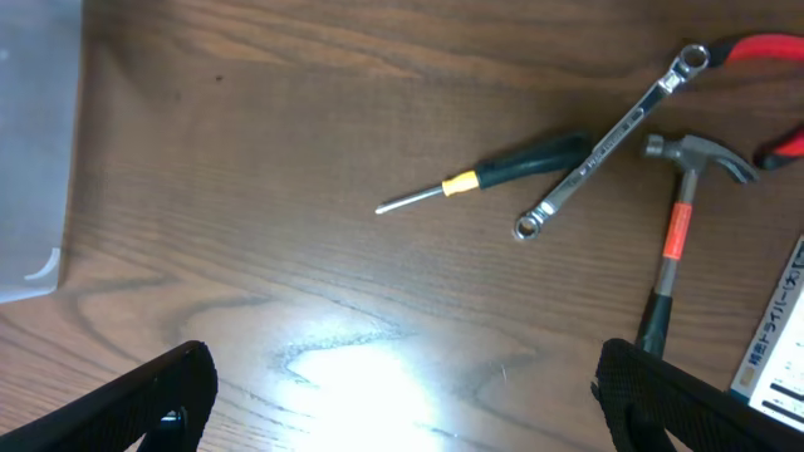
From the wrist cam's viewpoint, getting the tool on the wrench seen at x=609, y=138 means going up.
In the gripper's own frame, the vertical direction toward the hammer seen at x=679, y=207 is down.
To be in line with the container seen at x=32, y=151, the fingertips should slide 319 mm to the left.
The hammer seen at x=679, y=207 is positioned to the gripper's right.
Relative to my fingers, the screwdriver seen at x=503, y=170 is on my right.
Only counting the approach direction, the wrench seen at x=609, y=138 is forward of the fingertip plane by 194 mm.
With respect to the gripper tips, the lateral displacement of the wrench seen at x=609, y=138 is 137 mm to the right.
